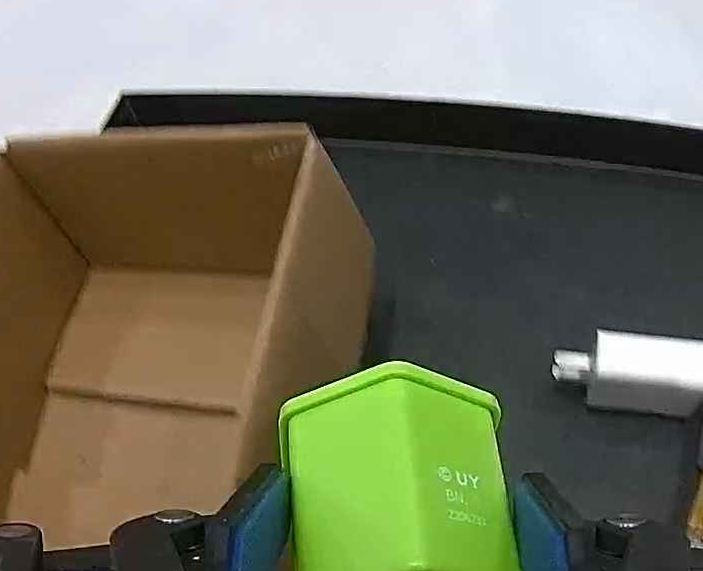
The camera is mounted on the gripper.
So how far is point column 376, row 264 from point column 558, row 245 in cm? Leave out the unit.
8.9
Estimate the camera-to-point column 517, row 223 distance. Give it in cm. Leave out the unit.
36.1
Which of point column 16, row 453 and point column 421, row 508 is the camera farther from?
point column 16, row 453
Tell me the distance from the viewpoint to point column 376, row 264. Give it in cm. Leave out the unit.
36.4
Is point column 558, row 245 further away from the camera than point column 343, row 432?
yes
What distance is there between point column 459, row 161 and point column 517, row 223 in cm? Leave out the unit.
5.0
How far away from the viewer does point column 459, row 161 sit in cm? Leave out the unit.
38.7
